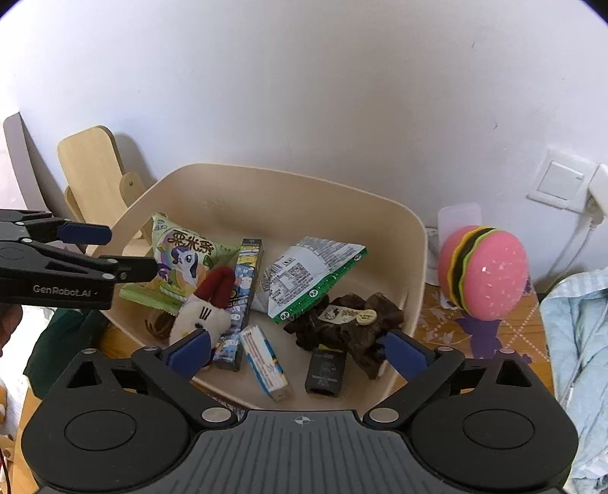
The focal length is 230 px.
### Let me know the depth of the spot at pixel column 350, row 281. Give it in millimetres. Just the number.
248

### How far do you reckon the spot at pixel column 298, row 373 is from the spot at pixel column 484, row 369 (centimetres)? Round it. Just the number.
17

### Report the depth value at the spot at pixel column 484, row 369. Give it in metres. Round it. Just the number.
0.06

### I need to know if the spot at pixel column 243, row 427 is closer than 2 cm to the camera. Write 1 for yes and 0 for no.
0

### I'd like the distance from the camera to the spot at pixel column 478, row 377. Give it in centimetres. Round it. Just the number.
6

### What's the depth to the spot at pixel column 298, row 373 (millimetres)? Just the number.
203

